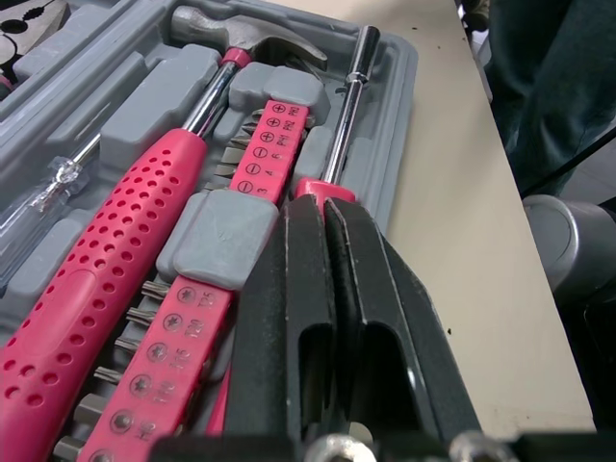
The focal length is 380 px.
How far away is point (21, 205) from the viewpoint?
10.2 centimetres

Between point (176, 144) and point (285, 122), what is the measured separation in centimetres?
3.7

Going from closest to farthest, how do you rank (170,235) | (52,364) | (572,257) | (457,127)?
1. (52,364)
2. (170,235)
3. (457,127)
4. (572,257)

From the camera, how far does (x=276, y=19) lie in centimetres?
16.9

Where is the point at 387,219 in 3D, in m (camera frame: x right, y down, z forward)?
(0.023, -0.004, 0.109)

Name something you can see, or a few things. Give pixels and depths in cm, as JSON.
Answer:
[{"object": "pink-handled hammer", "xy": [107, 261], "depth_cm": 9.1}, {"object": "slim driver", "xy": [346, 105], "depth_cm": 13.6}, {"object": "bit holder", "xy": [268, 153], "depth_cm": 12.0}]

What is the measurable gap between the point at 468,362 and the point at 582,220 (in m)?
0.225

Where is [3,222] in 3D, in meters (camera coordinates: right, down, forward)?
(-0.080, -0.003, 0.098)

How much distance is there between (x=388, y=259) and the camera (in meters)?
0.069

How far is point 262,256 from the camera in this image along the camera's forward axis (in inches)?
3.21

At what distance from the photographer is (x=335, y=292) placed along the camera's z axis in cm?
7.0

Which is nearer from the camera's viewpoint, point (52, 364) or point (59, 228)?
point (52, 364)

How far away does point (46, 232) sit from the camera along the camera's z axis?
0.339ft

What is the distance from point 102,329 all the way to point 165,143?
0.058 metres

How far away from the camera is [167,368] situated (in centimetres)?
7.7

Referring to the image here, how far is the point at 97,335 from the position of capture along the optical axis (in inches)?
3.35

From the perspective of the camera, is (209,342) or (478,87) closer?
(209,342)

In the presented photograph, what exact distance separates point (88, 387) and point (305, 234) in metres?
0.061
